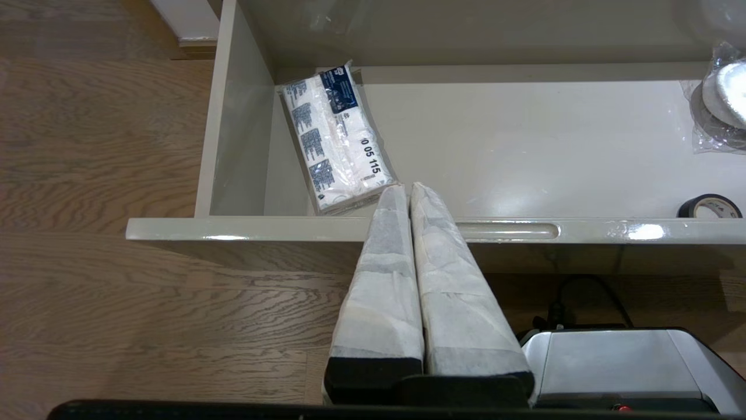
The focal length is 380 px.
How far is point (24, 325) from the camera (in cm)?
92.1
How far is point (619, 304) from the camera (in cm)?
82.9
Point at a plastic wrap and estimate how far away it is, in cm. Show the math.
Location: (345, 161)
Edge pixels: (313, 76), (359, 205)
Apparent size = √((359 - 313)² + (205 - 76)²) = 137 px
Real size ≈ 19.4 cm
Distance = focal length · real size / apparent size = 380 · 19.4 / 137 = 53.8 cm
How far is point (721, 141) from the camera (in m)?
0.52
